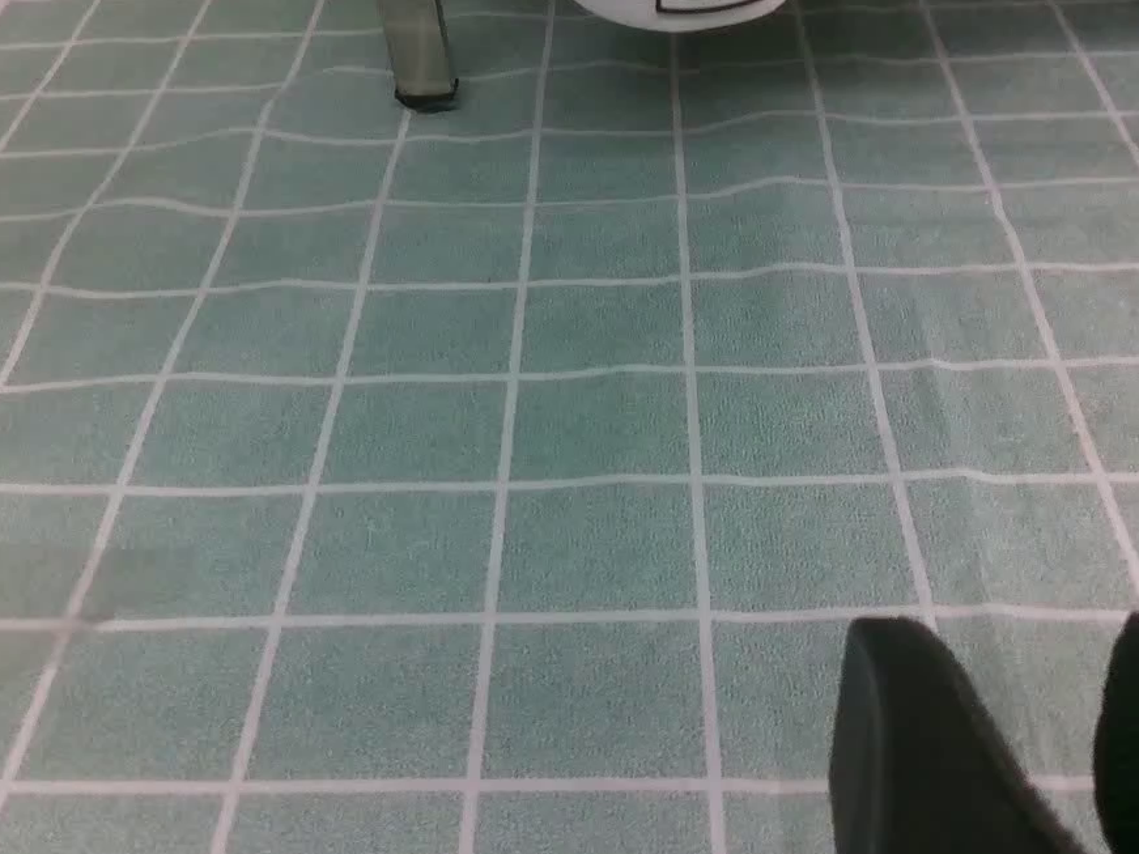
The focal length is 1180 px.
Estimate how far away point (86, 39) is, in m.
0.471
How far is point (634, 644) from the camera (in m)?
0.254
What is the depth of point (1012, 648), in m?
0.248
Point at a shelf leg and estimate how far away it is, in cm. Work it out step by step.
Location: (408, 22)
Endpoints: (382, 25), (443, 13)
Span in the image = √((443 − 382)² + (25 − 13)²) = 62 px
Physical span ≈ 2.2 cm
Depth = focal length × physical span ÷ span in the image = 1180 × 2.2 ÷ 62 = 41.9 cm
